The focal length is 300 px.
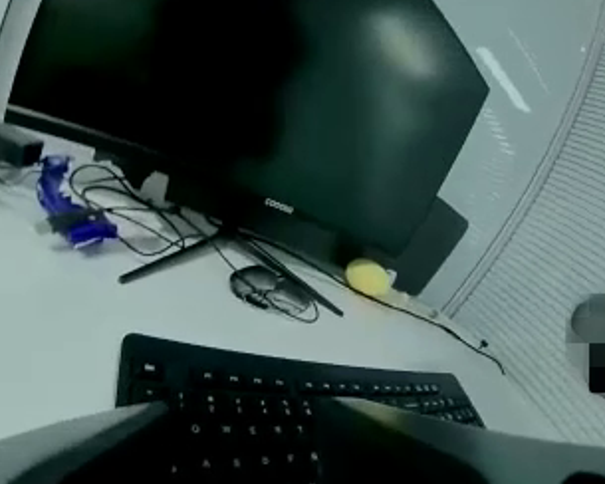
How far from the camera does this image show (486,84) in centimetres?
49.7

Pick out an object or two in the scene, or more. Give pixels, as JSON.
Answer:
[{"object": "keyboard", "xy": [413, 393]}]

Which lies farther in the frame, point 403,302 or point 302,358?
point 403,302

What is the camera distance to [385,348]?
0.47 metres

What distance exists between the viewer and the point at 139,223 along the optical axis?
11.50 inches

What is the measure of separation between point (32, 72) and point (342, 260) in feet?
1.94

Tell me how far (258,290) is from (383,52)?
0.34 meters

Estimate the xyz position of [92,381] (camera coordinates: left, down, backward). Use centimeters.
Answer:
(13.8, 9.4, -15.7)

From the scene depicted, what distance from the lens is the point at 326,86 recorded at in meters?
0.34

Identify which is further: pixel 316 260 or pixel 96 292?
pixel 316 260

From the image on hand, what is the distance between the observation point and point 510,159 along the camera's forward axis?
2.505 ft

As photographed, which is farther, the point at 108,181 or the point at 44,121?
the point at 108,181

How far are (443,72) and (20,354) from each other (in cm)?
59.8

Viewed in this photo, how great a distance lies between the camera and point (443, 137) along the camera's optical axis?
1.608ft

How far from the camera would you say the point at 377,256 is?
67.6cm

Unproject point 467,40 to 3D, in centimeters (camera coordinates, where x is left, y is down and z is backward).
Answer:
(-37.4, -43.9, -56.7)

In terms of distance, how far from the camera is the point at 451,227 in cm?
72.6

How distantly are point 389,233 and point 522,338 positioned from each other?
1.952 feet
